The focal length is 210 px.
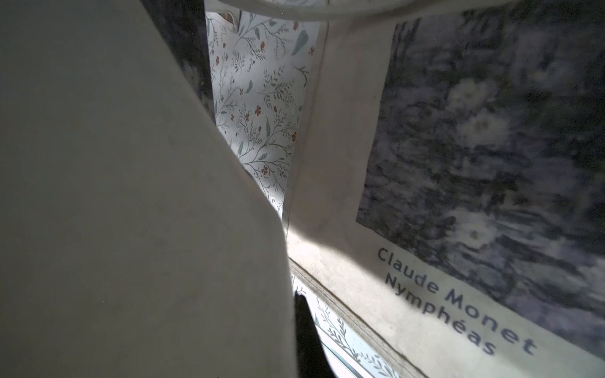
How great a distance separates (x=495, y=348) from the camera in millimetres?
142

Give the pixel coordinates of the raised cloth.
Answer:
(115,196)

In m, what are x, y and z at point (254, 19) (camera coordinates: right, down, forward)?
(-0.064, -0.256, 0.350)

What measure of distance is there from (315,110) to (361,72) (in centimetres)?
7.2

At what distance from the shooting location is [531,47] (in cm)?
11.9

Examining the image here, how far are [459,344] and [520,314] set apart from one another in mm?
50

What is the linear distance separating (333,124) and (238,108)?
0.791ft

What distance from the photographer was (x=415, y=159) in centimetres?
16.9

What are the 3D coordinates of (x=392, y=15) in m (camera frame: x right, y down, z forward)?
(0.083, -0.132, 0.176)

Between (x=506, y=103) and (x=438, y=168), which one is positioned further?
(x=438, y=168)

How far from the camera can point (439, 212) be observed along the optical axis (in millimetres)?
159

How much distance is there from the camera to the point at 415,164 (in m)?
0.170

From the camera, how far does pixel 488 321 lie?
14.3cm

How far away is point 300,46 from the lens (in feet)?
0.907

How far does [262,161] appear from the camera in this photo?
1.188 ft

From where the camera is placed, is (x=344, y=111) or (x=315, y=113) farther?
(x=315, y=113)

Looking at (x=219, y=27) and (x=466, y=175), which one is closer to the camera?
(x=466, y=175)

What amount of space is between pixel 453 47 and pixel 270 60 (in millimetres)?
249
